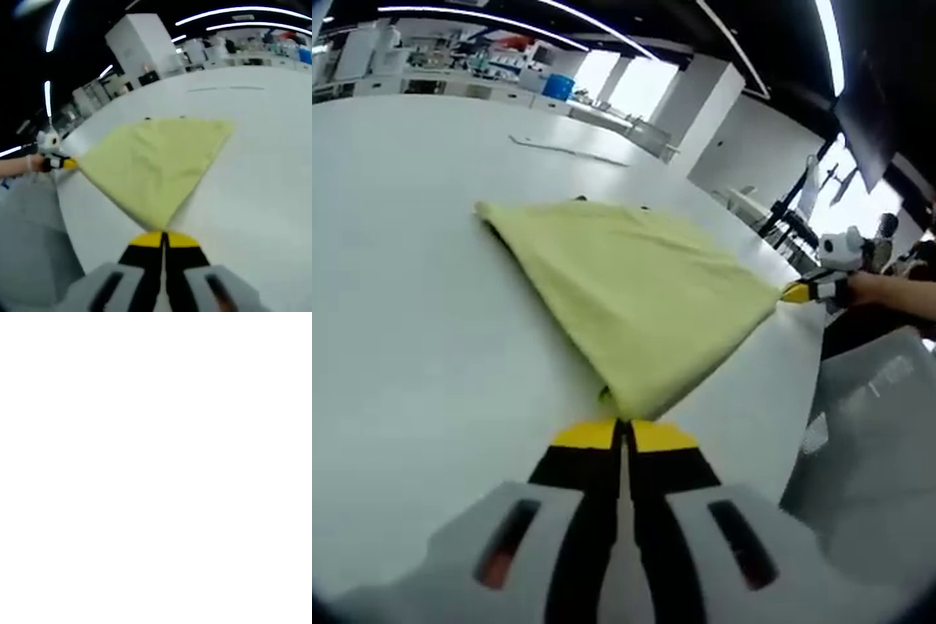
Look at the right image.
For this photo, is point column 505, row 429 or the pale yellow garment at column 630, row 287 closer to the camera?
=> point column 505, row 429
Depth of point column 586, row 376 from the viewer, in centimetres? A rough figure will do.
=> 15
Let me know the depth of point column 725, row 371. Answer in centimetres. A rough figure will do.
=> 21
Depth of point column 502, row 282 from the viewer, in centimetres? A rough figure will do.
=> 16
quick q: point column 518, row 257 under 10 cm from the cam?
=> No.
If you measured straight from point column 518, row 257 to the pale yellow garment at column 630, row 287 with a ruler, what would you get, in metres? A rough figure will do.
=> 0.09
